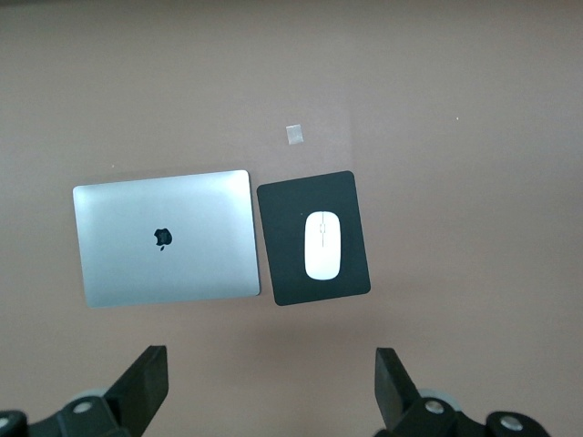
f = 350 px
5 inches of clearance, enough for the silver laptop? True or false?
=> False.
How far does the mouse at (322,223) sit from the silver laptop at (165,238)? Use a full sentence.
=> The mouse at (322,223) lies at a distance from the silver laptop at (165,238) of about 10.4 inches.
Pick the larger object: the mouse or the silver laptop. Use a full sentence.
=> Going by longest dimension, the larger of the mouse and the silver laptop is the silver laptop.
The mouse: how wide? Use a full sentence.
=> Side to side, the width of the mouse is about 2.3 inches.
